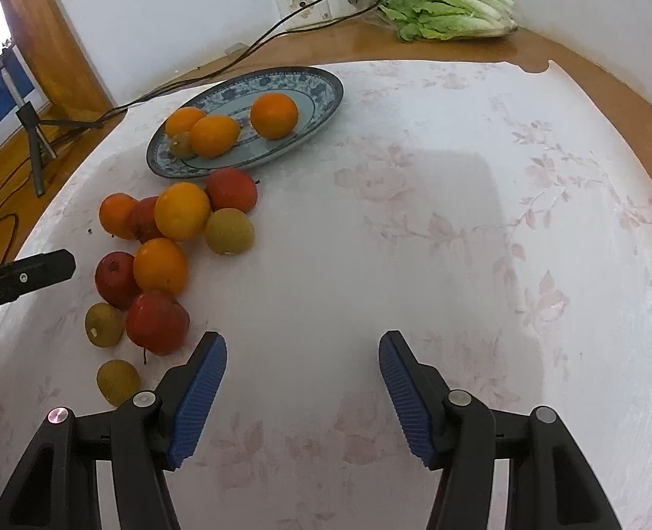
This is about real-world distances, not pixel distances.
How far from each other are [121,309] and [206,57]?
0.473 m

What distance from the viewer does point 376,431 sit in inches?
4.29

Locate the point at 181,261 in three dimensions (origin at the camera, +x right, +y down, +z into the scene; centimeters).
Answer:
(-7.5, -0.1, 15.1)

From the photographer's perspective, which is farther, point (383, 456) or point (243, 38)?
point (243, 38)

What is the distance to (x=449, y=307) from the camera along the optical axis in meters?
0.132

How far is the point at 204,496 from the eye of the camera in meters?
0.100

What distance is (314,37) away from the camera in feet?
1.298

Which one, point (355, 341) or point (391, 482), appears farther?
point (355, 341)

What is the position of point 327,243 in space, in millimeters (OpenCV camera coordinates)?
(1, -11, 163)

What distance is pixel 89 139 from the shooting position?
0.371m

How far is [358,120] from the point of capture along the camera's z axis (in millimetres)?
223

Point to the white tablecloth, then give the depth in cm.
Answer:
(457,245), 14.8 cm

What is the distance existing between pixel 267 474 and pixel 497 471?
93mm

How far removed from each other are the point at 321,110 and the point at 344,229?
0.393ft

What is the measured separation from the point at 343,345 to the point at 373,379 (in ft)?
0.066

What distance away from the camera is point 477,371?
11.4 cm

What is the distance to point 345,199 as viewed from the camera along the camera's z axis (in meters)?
0.178
